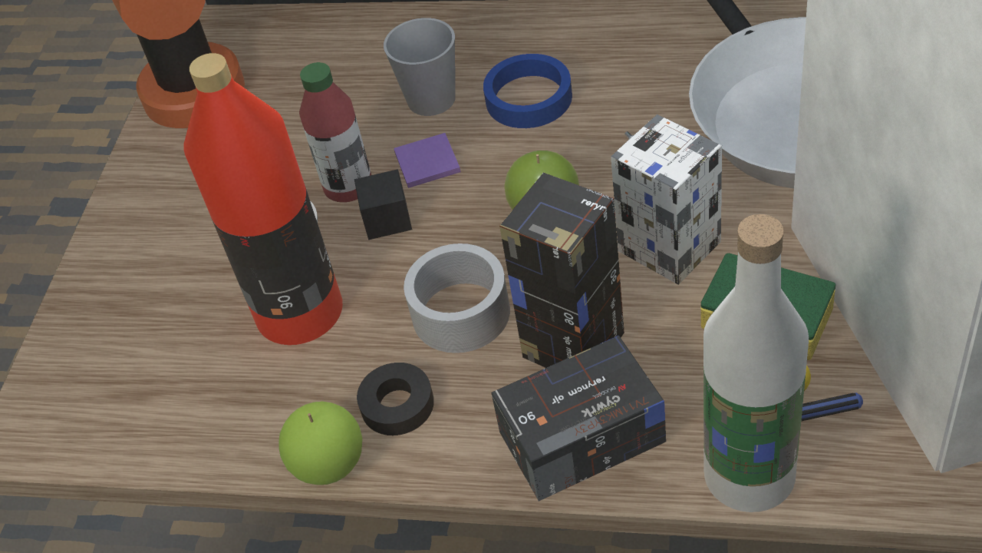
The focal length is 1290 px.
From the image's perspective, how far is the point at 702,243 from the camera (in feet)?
4.040

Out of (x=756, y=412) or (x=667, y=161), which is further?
(x=667, y=161)

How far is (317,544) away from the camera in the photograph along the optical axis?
7.019 feet

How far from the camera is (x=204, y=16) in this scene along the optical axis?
1614 mm

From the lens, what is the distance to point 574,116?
4.619 feet

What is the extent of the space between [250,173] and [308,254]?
12.3cm

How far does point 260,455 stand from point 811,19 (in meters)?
0.609

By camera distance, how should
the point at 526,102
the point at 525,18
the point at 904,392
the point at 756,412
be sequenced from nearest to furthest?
the point at 756,412, the point at 904,392, the point at 526,102, the point at 525,18

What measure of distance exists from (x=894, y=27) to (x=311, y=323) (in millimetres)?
598

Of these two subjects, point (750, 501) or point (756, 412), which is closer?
point (756, 412)

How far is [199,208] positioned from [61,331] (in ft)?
0.643

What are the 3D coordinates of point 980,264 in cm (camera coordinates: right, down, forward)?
(33.4, -0.8, 88.3)

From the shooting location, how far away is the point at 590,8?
152.7 cm

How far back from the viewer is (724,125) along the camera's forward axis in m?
1.363

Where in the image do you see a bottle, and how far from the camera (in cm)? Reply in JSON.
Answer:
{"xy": [260, 207], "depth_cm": 110.7}

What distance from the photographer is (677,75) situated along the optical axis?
1.430m

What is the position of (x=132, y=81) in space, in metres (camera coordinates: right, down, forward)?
(-0.835, -0.455, 3.013)

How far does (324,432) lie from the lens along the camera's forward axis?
43.08 inches
